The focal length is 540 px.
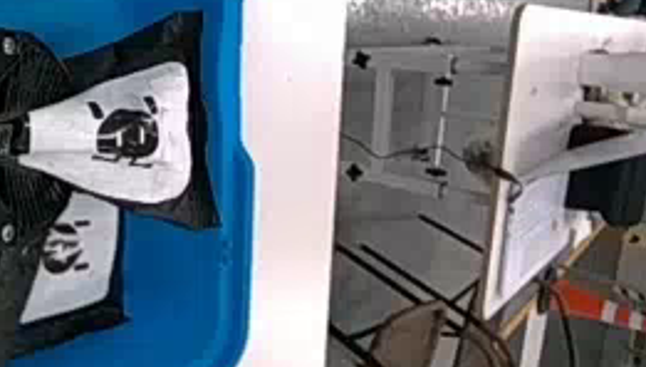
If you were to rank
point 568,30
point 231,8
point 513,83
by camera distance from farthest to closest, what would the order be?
point 568,30 > point 513,83 > point 231,8

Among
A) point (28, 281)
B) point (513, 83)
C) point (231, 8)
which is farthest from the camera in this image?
point (513, 83)

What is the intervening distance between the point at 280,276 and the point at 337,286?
5.426ft

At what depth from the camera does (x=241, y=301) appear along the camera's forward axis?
0.937 feet

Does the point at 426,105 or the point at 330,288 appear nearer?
the point at 330,288

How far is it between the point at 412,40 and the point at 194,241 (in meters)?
2.001

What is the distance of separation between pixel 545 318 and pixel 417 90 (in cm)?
356.0

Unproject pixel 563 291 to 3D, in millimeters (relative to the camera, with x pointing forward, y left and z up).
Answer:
(4642, -1873, -841)

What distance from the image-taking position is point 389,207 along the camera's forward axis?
89.69 inches

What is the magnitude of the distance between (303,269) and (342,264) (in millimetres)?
1609

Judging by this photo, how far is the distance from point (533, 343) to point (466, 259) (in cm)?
218.0

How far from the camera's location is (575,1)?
3.810 meters

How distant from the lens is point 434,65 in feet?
3.834

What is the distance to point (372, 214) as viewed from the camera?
2178 mm

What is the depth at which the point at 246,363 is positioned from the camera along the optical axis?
0.434m

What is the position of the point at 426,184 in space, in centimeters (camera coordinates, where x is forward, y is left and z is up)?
(122.2, -22.1, 0.0)

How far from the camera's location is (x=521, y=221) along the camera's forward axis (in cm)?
113.2

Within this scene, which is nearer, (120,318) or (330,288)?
(120,318)

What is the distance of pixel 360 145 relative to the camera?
194.5cm

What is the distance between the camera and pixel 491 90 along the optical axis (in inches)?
115.35

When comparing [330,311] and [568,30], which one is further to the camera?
[330,311]

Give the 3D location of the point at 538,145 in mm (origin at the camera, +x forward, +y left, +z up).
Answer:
(1164, -433, 82)

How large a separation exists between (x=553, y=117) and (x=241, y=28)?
1096 millimetres
